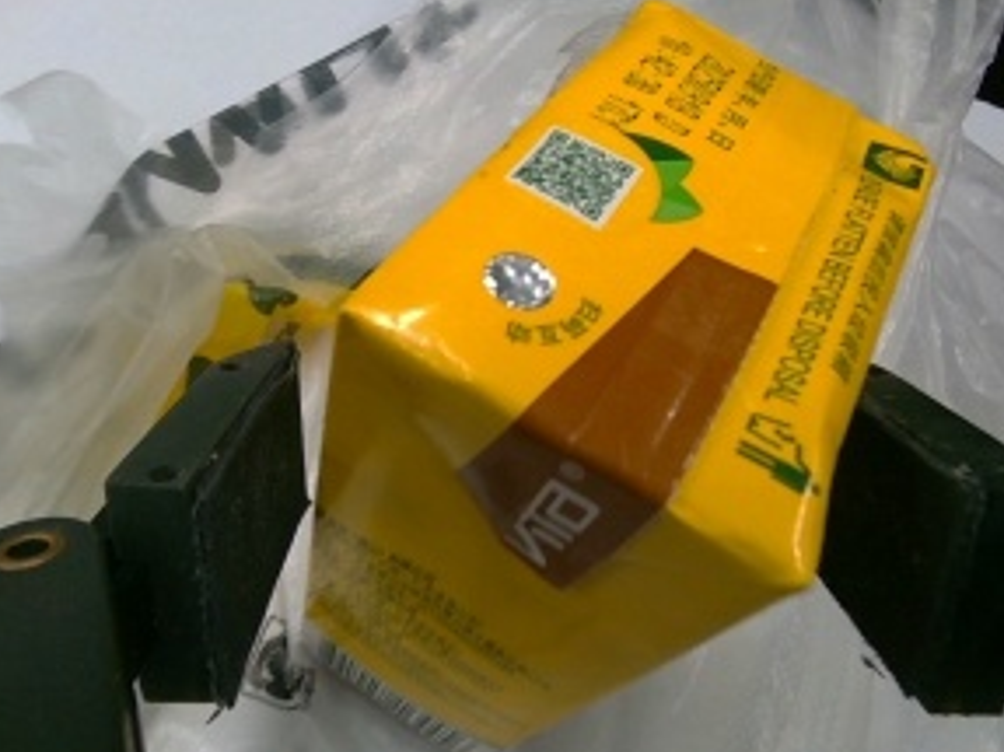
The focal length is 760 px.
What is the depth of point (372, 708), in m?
0.142
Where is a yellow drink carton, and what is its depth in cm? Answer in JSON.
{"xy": [606, 334], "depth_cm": 6.2}
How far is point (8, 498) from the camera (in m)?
0.109
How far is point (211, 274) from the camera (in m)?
0.149
